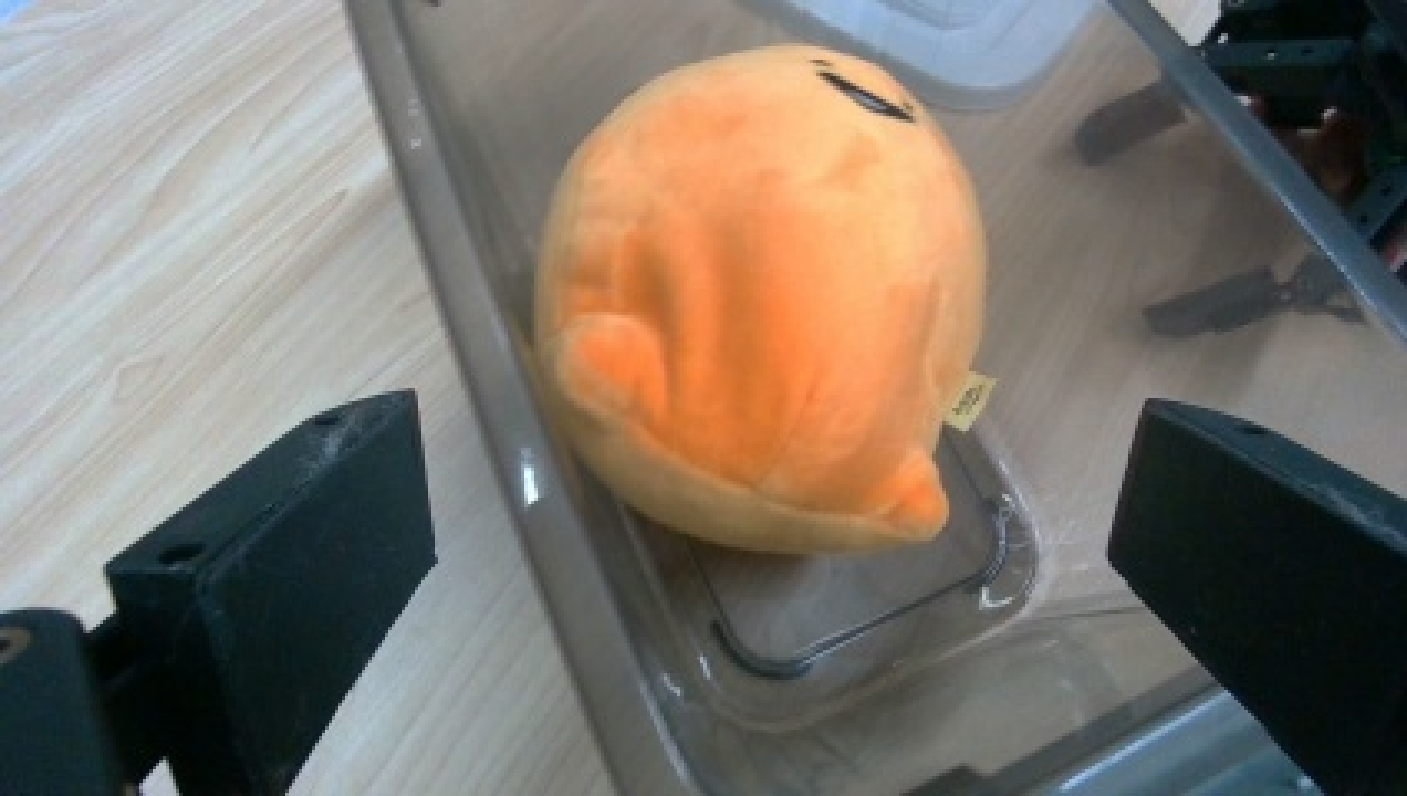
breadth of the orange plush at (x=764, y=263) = 11 centimetres
